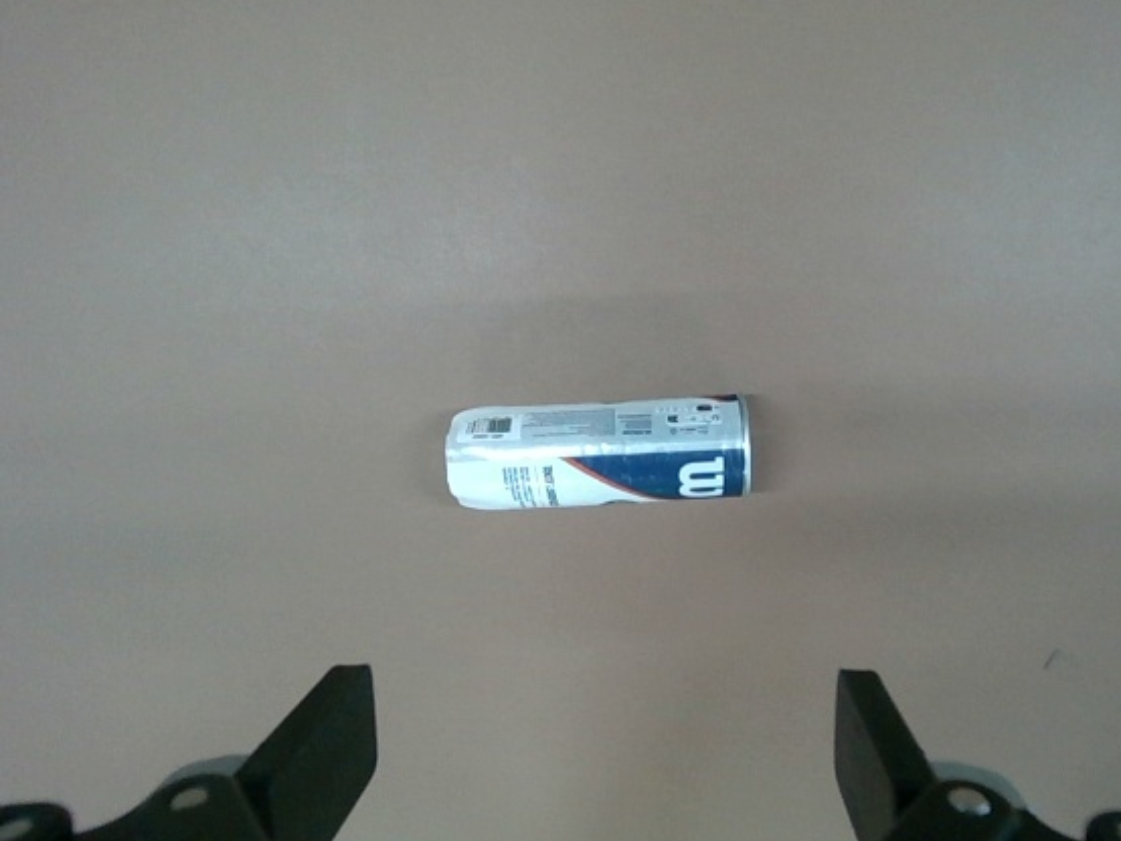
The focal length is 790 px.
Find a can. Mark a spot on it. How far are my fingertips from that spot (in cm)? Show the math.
Where the fingertips would meet: at (604, 715), depth ~ 16.4 cm
Can: at (676, 449), depth ~ 53.4 cm
Forward = object depth - fingertip depth = 53.4 - 16.4 = 37.0 cm
Right of the fingertips ~ 2.6 cm
Down from the fingertips ~ -4.1 cm
Distance = sqrt(forward**2 + right**2 + down**2) = sqrt(37.0**2 + 2.6**2 + (-4.1)**2) = 37.3 cm
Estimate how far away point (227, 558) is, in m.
0.62
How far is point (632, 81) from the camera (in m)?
0.57
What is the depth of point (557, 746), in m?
0.65
